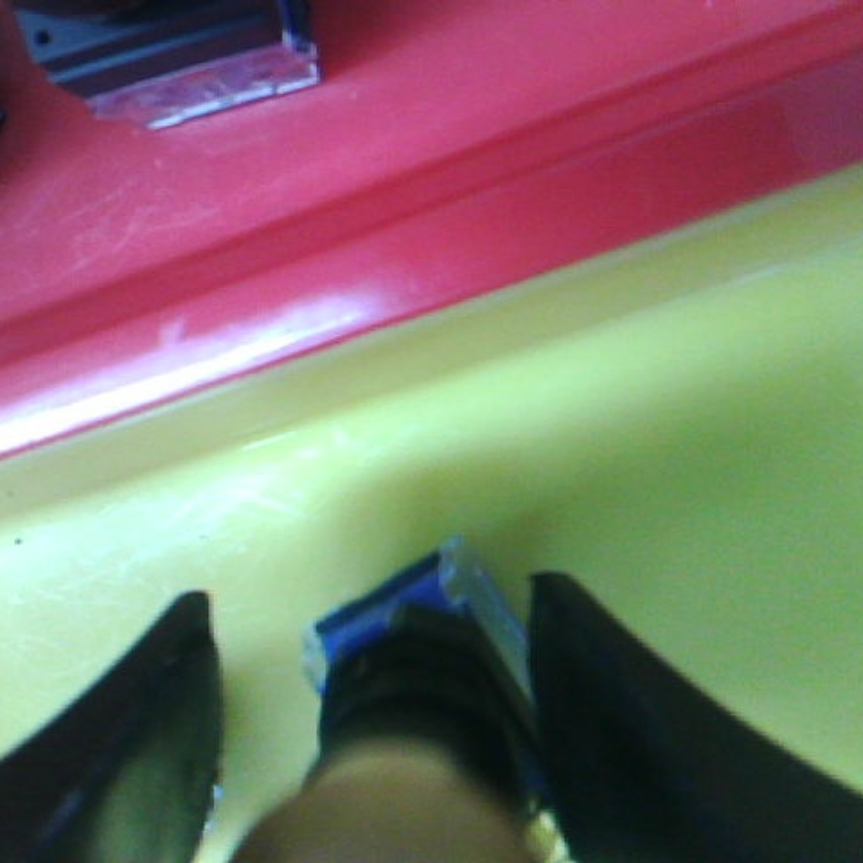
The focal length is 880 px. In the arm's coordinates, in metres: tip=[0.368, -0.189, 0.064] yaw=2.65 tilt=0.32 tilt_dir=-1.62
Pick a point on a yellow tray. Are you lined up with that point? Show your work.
Yellow tray: pixel (691, 421)
Where the gripper would land: (386, 654)
Offset right in the picture ≈ 0.047 m
Offset up in the picture ≈ 0.026 m
Picture right, in the arm's axes = (cos(yaw), sin(yaw)) = (cos(2.65), sin(2.65)) = (-0.882, 0.472)
Picture up, in the arm's axes = (-sin(yaw), cos(yaw)) = (-0.472, -0.882)
Move = offset right × picture right + offset up × picture up = 0.047 × (-0.882, 0.472) + 0.026 × (-0.472, -0.882) = (-0.054, -0.001) m
New position = tip + move = (0.368, -0.189) + (-0.054, -0.001) = (0.314, -0.190) m
Length of the move = √((-0.054)² + (-0.001)²) = 0.054 m
Lined up (within 0.02 m)? 0.054 ≥ 0.02, so no
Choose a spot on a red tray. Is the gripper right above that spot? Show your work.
Red tray: pixel (121, 268)
Where the gripper would land: (386, 654)
Offset right in the picture ≈ -0.053 m
Offset up in the picture ≈ 0.056 m
Picture right, in the arm's axes = (cos(yaw), sin(yaw)) = (cos(2.65), sin(2.65)) = (-0.882, 0.472)
Picture up, in the arm's axes = (-sin(yaw), cos(yaw)) = (-0.472, -0.882)
Move = offset right × picture right + offset up × picture up = -0.053 × (-0.882, 0.472) + 0.056 × (-0.472, -0.882) = (0.020, -0.074) m
New position = tip + move = (0.368, -0.189) + (0.020, -0.074) = (0.388, -0.263) m
Length of the move = √(0.020² + (-0.074)²) = 0.077 m
Lined up (within 0.02 m)? 0.077 ≥ 0.02, so no
